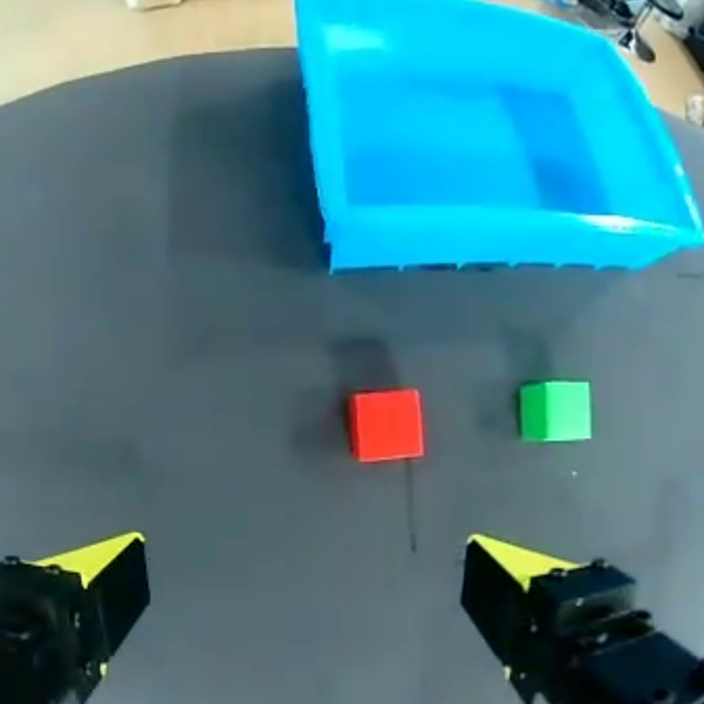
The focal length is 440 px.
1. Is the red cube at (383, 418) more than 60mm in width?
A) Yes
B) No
B)
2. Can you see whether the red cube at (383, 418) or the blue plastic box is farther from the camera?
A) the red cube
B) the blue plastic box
B)
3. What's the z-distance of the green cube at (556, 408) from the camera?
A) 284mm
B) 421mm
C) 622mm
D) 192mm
D)
